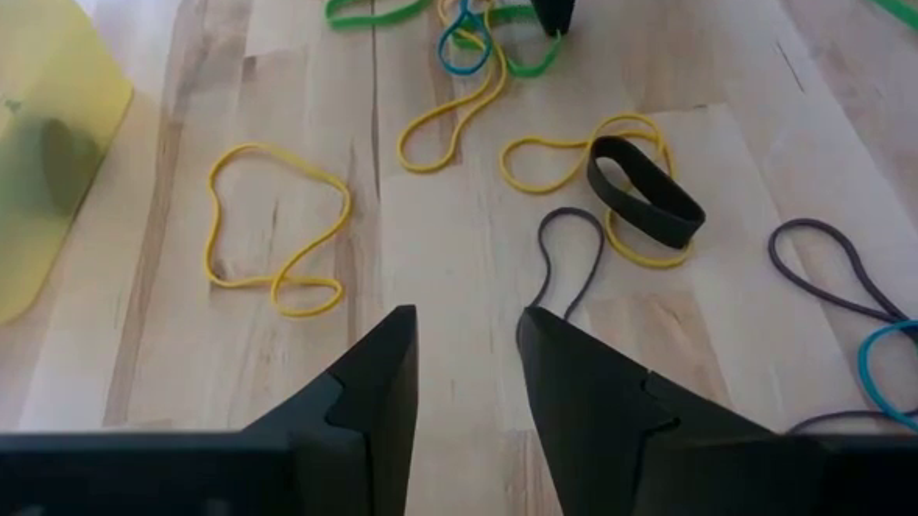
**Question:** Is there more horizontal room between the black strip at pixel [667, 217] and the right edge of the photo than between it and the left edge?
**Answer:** No

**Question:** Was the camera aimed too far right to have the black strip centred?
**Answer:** No

